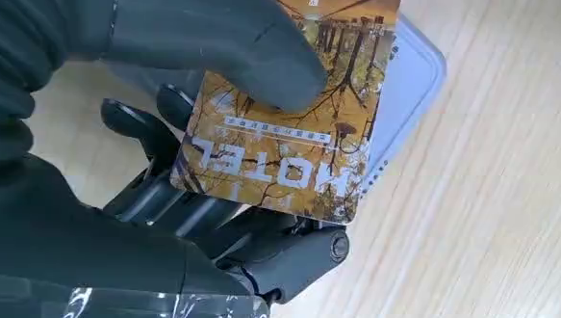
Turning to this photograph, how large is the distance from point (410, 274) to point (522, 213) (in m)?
0.08

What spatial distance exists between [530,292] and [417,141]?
0.14 m

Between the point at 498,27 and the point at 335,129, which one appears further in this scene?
the point at 498,27

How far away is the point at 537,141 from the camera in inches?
8.95

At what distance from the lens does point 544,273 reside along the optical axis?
0.25 m

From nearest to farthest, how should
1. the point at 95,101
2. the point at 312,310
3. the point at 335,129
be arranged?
the point at 335,129 → the point at 95,101 → the point at 312,310

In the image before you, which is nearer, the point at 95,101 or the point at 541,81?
the point at 95,101

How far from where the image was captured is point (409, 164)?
0.680ft

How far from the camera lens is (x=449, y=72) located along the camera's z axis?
203 millimetres

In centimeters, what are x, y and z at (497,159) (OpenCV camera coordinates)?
(12.2, 0.0, 22.4)

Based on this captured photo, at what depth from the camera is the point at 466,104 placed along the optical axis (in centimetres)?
21.0

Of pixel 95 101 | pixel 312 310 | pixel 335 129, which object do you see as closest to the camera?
pixel 335 129

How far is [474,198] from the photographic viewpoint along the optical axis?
22.6 centimetres

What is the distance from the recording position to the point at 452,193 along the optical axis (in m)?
0.22

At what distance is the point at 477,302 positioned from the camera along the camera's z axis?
246 mm

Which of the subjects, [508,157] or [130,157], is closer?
[130,157]

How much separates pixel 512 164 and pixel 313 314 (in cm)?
13.9

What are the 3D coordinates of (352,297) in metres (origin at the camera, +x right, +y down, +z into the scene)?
(0.039, 0.073, 0.220)

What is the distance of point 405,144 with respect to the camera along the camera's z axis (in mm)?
203

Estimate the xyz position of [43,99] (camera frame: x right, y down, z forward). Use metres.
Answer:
(-0.092, -0.023, 0.170)

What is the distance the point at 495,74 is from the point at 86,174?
0.667ft

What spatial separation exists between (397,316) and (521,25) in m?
0.17

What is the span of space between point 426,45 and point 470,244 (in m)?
0.12
